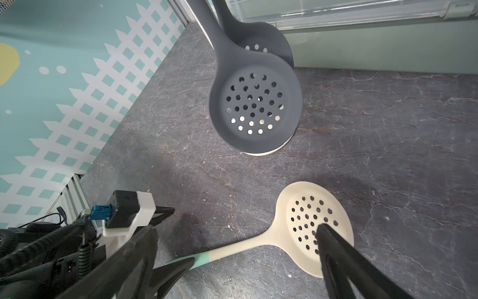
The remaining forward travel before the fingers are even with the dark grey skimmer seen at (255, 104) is 12.9 centimeters.
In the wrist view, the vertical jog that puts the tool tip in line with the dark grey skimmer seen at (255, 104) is 4.1 centimeters up.
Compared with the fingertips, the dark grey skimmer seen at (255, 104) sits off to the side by 2.1 centimeters right.
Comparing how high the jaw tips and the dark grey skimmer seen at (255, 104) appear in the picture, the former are lower.
